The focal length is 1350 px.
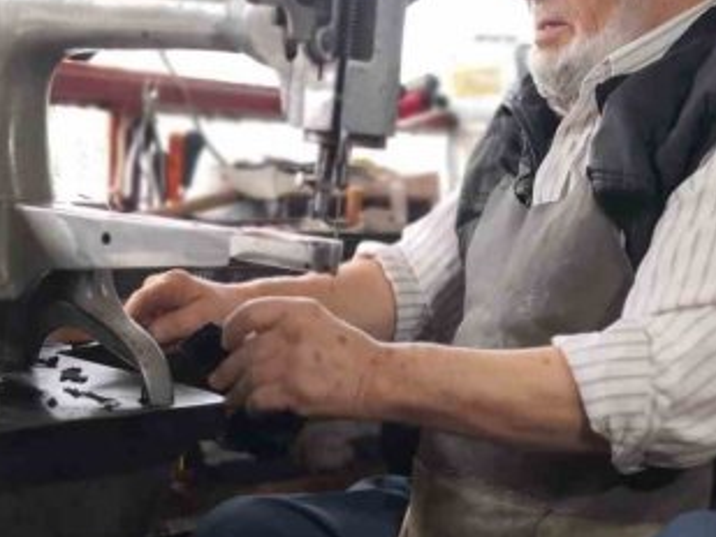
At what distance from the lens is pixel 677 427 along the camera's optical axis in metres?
1.14

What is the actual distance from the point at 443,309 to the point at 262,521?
1.28 ft

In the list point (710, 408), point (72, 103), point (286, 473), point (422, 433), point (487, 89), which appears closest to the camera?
point (710, 408)

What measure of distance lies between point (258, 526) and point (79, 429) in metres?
0.34

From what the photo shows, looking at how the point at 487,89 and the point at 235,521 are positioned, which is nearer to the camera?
the point at 235,521

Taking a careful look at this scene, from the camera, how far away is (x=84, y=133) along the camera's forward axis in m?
2.39

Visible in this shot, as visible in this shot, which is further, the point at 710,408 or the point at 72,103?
the point at 72,103

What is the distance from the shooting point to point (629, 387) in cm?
113

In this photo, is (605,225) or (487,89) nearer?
(605,225)

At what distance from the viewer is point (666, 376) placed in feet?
3.71

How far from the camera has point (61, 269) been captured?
1.11 metres

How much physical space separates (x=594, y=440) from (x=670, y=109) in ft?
1.11

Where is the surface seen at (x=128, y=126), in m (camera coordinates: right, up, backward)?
(-0.40, 0.25, -2.40)

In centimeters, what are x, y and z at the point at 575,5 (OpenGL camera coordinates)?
(23, 27, -141)

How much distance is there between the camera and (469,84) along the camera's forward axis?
2.79 m

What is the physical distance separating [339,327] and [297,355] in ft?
0.15

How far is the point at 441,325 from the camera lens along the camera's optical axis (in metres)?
1.62

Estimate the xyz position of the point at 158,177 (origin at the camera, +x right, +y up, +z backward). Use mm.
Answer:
(-351, 160, -2406)

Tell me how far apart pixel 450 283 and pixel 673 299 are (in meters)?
0.46

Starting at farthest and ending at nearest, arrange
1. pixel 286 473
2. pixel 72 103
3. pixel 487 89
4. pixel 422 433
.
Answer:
pixel 487 89 > pixel 72 103 > pixel 286 473 > pixel 422 433

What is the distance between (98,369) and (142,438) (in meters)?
0.18

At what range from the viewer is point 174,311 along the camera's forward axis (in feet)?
4.32

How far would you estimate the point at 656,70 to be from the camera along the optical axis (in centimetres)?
132
